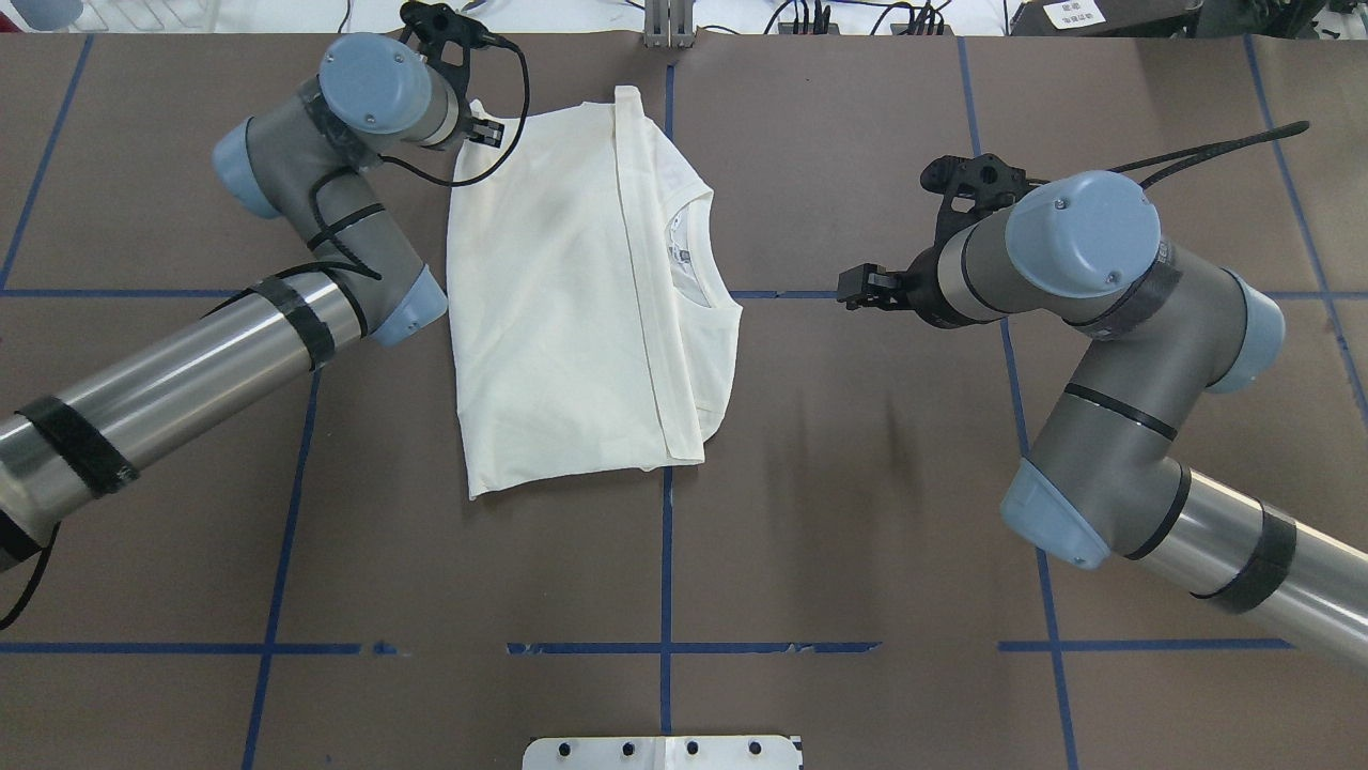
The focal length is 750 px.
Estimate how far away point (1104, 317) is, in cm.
49.1
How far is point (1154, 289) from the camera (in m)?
0.471
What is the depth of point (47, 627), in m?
0.753
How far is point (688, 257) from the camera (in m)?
0.907
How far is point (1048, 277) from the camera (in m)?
0.468
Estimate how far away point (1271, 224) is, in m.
0.940
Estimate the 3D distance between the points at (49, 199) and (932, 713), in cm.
119.4
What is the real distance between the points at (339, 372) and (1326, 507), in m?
1.111
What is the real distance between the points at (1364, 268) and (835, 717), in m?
0.859
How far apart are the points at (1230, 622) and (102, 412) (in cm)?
102.1
